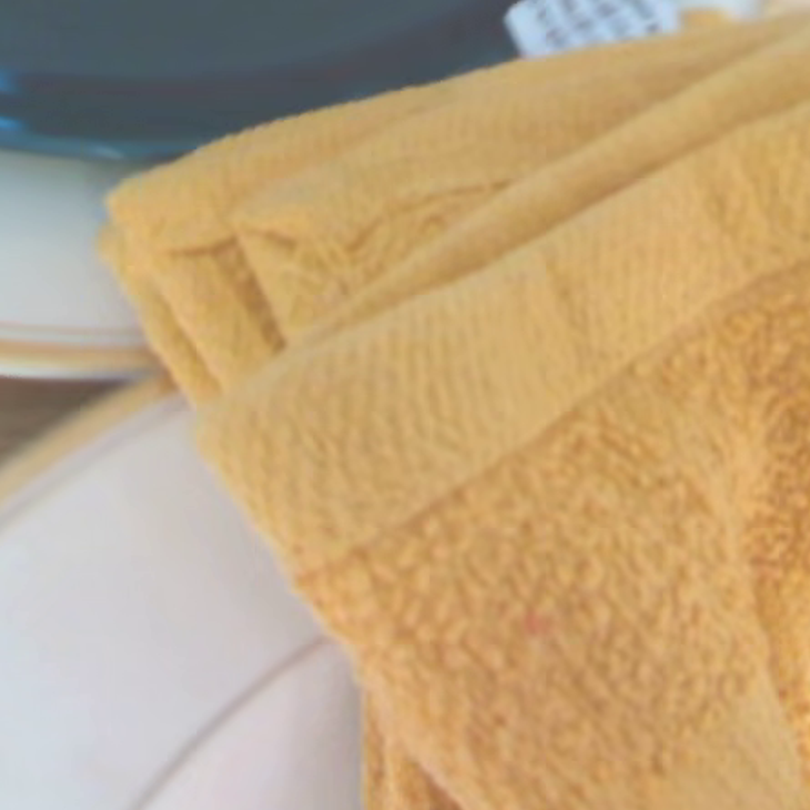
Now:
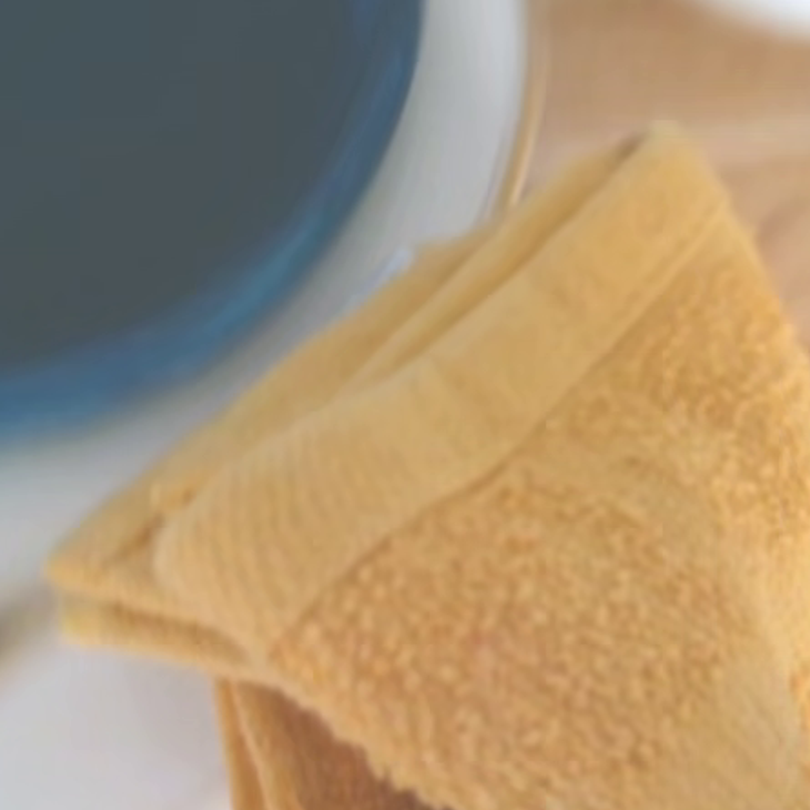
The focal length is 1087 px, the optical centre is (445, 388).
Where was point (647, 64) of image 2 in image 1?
out of view
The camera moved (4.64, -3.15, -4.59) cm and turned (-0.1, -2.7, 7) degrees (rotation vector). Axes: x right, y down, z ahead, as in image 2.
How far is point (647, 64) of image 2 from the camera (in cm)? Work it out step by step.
Match in image 1: out of view, so can't triangulate
Depth by eye ≈ 28.0 cm
